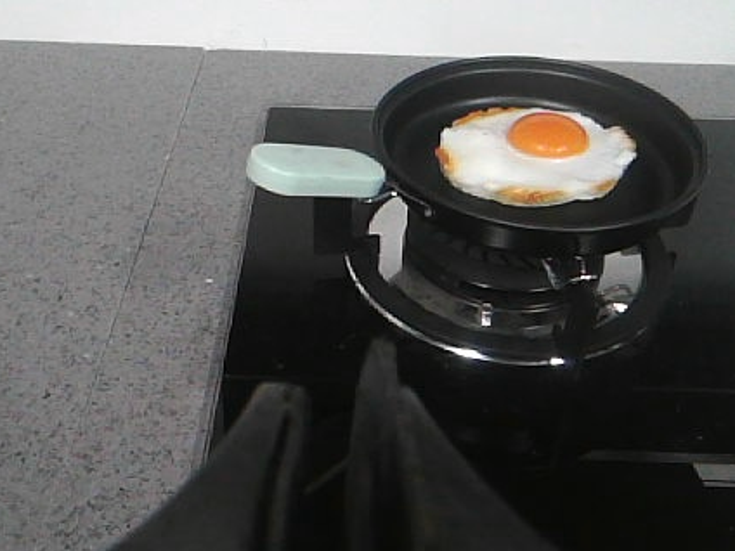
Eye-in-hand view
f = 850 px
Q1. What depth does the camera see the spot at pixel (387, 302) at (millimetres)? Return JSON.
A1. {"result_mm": 438}

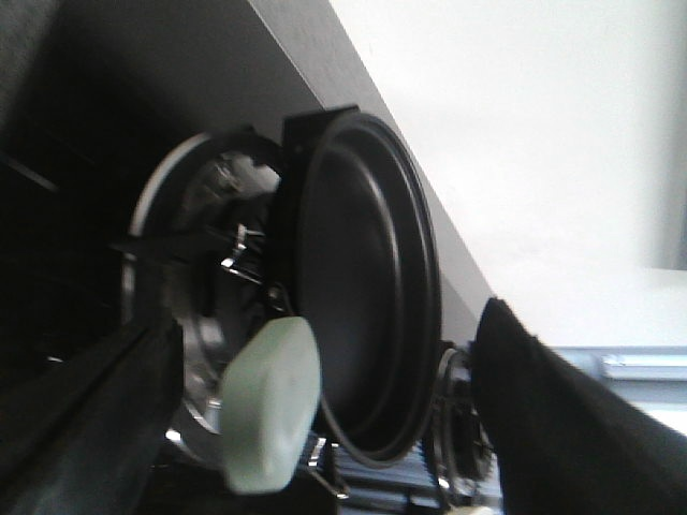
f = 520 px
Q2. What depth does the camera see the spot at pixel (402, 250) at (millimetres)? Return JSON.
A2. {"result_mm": 330}

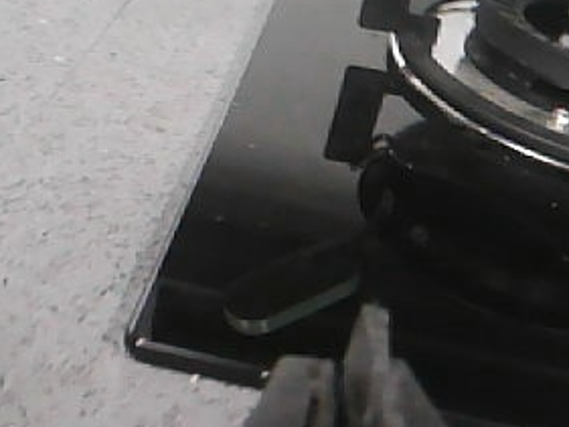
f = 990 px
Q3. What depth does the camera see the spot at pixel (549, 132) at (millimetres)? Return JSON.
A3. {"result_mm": 383}

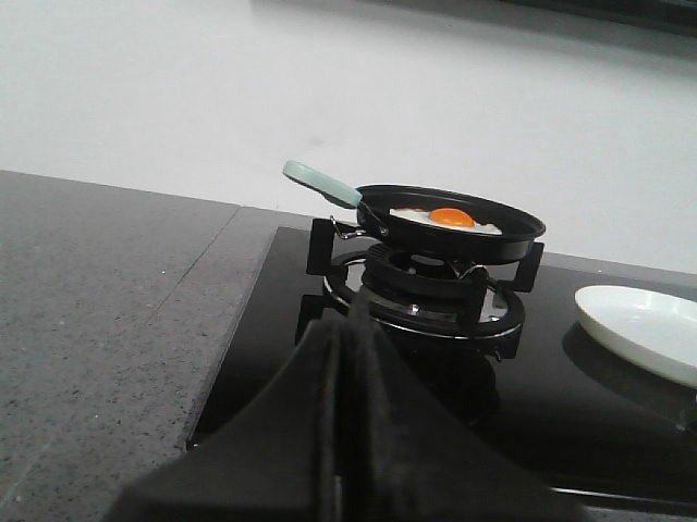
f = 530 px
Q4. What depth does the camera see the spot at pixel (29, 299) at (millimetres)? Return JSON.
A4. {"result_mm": 373}

